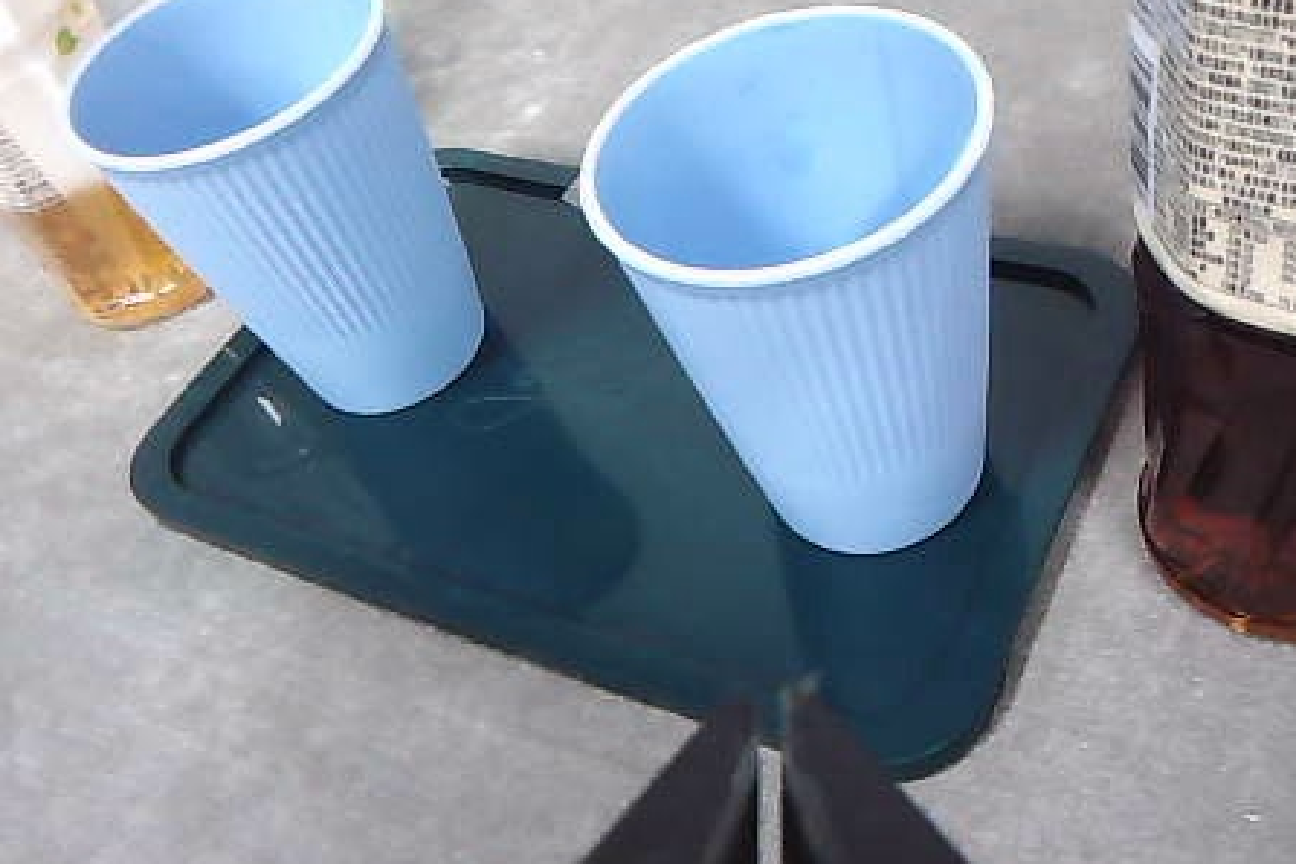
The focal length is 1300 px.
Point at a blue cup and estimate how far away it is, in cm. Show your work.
Pixel: (285, 210)
Opposite edges: (166, 237), (429, 148)
Apparent size = sqrt((429 - 166)**2 + (237 - 148)**2) = 278 px
True size ~ 6.8 cm
Depth = focal length * true size / apparent size = 1300 * 6.8 / 278 = 31.8 cm
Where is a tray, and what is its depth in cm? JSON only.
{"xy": [555, 511], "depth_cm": 34.7}
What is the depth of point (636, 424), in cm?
36.0
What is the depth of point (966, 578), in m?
0.307
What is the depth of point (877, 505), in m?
0.297
